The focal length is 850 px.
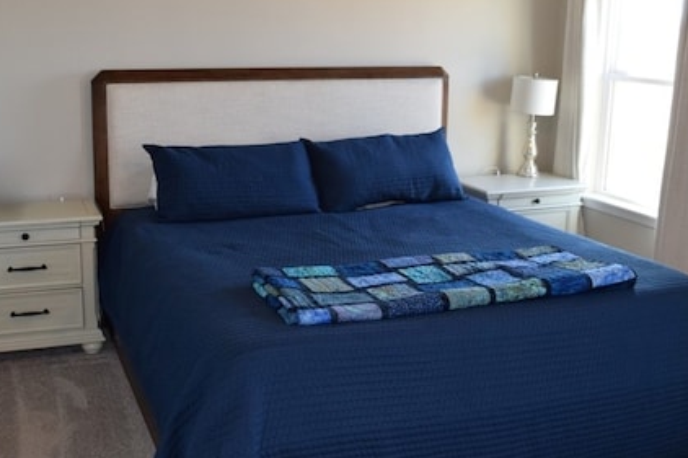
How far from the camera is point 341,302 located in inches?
104

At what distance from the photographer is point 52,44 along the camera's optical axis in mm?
3839

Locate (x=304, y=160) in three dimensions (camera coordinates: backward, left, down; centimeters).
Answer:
(-403, 19, -33)

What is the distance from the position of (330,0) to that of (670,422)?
260cm

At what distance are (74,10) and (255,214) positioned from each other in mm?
1294

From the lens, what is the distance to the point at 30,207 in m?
3.79

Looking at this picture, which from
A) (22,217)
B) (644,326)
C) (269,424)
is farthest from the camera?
(22,217)

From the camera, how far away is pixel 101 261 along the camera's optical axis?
3.91 m

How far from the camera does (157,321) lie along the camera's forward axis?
289 centimetres

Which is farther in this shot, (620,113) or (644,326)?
(620,113)

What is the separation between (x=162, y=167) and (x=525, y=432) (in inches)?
77.7

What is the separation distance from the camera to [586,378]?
8.86 feet

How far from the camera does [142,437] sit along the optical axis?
3115 mm

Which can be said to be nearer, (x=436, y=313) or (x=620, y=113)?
(x=436, y=313)

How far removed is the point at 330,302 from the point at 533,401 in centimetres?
67

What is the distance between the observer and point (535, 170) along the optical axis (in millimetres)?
4882

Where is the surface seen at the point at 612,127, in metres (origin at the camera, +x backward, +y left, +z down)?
(-4.73, -1.46, -0.56)

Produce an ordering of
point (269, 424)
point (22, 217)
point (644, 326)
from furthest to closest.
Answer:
point (22, 217)
point (644, 326)
point (269, 424)

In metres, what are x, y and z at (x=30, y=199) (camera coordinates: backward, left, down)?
(-3.94, 1.50, -0.14)

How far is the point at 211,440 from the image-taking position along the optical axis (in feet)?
7.49

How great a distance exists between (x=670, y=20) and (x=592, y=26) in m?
0.44

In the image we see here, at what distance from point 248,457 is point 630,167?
3144mm
